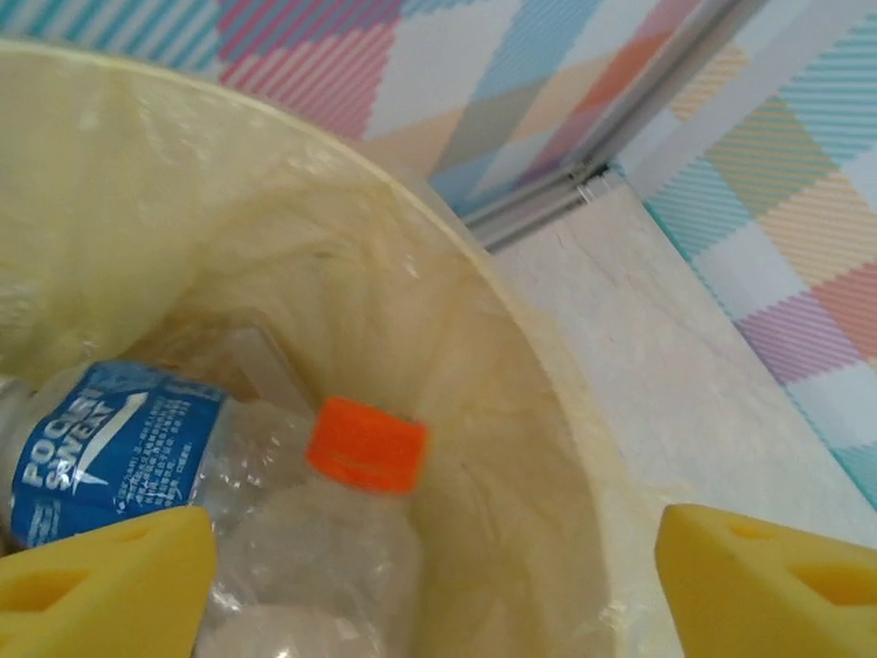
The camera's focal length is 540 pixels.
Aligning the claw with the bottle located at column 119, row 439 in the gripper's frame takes 9.4 centimetres to the left and 2.7 centimetres down.
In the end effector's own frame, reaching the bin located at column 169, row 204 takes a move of 8.5 centimetres to the left, 3.3 centimetres up and 10.6 centimetres forward.
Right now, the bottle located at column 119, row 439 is 11.6 centimetres from the gripper tips.
